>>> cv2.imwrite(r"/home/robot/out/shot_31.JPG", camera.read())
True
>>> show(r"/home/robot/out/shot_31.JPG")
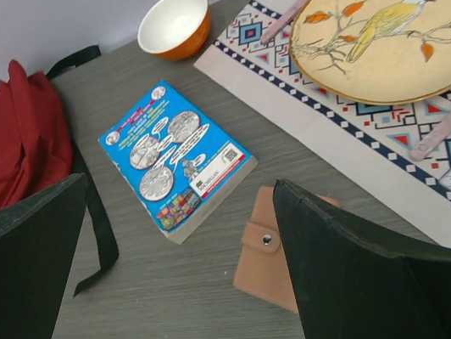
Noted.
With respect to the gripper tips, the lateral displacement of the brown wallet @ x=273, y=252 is 85mm to the right.
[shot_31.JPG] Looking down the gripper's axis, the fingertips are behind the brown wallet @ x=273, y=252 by 38mm.
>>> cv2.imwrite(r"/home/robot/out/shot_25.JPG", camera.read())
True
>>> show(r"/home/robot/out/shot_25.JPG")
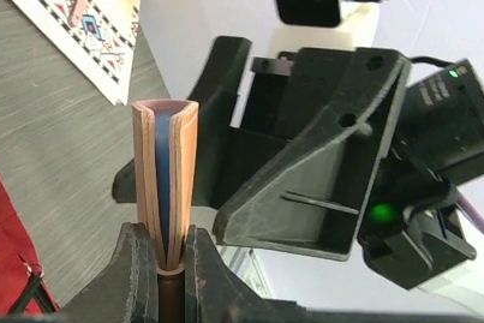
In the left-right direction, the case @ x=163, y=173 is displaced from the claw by 1mm to the left.
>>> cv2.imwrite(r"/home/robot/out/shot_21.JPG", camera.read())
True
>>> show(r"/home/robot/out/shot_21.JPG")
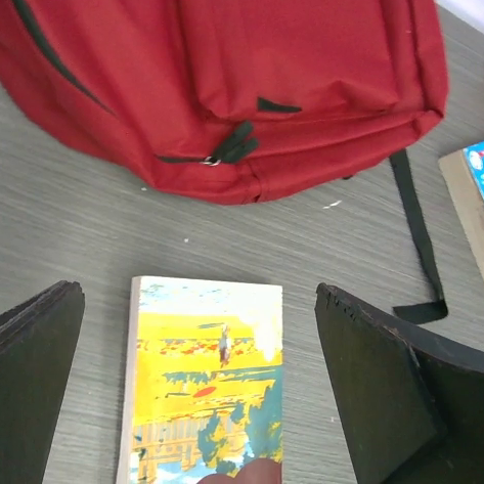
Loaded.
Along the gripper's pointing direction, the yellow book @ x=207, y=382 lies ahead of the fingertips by 27mm.
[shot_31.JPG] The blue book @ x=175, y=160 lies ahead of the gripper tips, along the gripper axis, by 161mm.
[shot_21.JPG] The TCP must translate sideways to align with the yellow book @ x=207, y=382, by 3mm to the right.
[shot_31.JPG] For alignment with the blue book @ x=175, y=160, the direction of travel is left.
